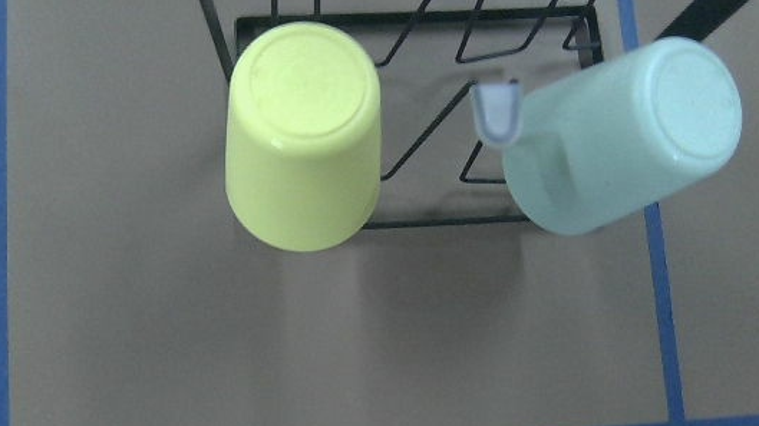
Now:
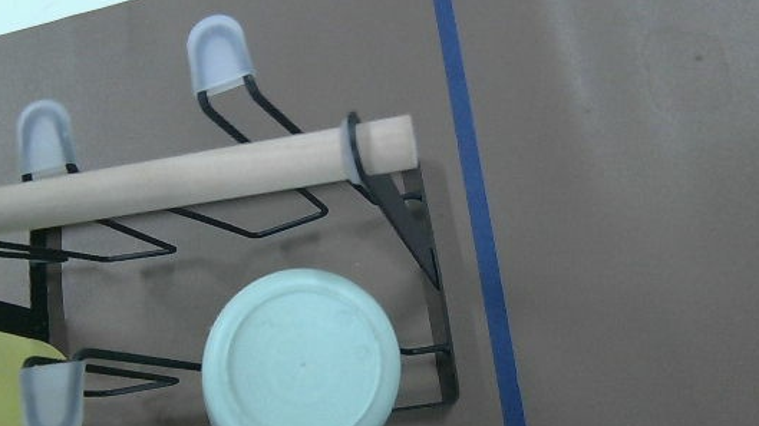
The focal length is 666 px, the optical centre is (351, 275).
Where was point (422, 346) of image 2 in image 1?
hidden
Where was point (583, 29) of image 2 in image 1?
out of view
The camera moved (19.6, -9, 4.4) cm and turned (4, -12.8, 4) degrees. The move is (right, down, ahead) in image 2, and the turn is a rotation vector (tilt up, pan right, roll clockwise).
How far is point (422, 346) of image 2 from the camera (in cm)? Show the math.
In image 1: hidden, so can't triangulate
Estimated depth: about 32.8 cm
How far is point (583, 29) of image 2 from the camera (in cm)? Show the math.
In image 1: out of view, so can't triangulate
Estimated depth: about 33.6 cm
